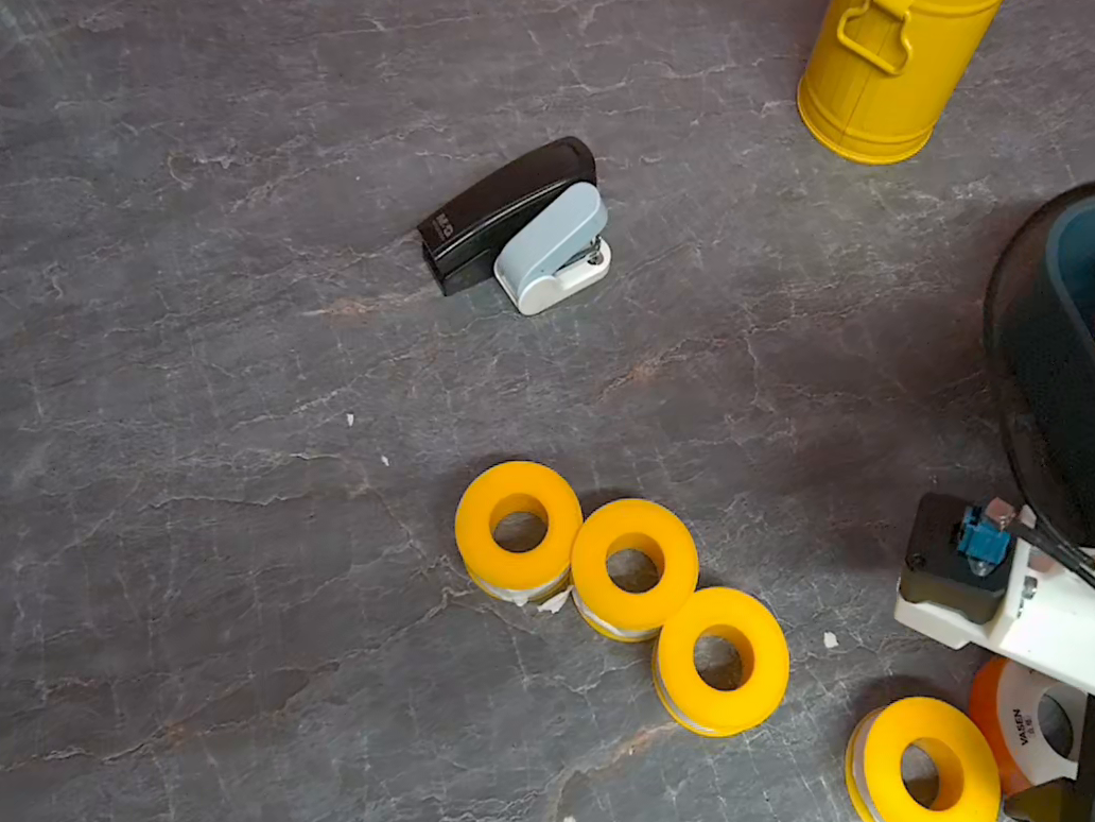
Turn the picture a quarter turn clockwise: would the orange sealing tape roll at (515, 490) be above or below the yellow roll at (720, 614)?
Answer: Above.
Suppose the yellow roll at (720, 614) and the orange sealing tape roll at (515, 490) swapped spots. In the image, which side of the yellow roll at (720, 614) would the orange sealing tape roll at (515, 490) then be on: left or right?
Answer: Right.
